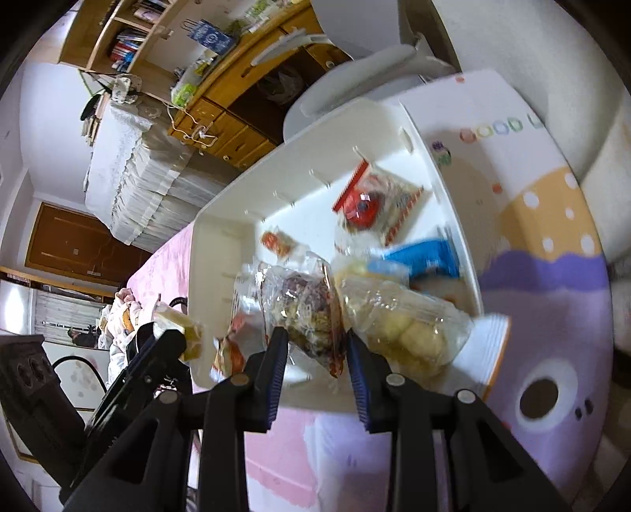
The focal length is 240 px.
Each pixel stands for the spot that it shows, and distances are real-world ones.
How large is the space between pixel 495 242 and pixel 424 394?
6.83 inches

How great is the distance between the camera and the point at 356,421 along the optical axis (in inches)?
8.54

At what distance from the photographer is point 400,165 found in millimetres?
237

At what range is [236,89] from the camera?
840mm

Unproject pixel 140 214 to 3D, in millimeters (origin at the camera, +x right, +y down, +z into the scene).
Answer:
(-1423, -460, 1533)

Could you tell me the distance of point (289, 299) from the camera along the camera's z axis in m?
0.12

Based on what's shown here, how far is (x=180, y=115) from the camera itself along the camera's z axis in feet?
3.05

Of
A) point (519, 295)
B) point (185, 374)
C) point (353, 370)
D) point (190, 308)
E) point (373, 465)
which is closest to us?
point (353, 370)

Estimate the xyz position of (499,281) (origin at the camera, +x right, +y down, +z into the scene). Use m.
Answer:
(0.157, 0.009, 0.164)

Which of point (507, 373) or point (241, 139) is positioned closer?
point (507, 373)

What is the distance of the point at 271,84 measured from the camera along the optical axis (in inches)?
44.75

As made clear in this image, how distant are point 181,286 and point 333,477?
84.2 centimetres

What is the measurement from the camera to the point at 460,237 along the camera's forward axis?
0.11 m

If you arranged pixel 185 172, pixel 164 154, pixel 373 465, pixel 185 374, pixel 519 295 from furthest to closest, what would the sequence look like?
pixel 185 172 > pixel 164 154 > pixel 185 374 > pixel 373 465 > pixel 519 295

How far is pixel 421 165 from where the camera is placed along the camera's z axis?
22.0 centimetres

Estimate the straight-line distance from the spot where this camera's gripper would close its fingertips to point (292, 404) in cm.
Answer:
8.0

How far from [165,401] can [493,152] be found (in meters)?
0.31

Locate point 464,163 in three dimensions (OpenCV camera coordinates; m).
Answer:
(0.152, -0.110, 0.195)

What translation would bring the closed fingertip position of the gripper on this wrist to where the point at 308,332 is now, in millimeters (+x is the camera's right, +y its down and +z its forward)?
(-5, -8, -20)

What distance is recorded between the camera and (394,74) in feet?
0.93

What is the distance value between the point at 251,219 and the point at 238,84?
3.051ft

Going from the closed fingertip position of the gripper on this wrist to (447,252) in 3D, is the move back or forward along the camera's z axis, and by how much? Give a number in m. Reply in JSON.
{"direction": "forward", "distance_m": 0.053}

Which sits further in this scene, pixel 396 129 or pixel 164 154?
pixel 164 154

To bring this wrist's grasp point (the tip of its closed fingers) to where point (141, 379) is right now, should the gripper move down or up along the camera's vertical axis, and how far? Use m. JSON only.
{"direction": "down", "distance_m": 0.027}

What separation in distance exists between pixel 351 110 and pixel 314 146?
0.192ft

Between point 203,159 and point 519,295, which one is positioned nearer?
point 519,295

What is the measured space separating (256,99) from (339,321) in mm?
1504
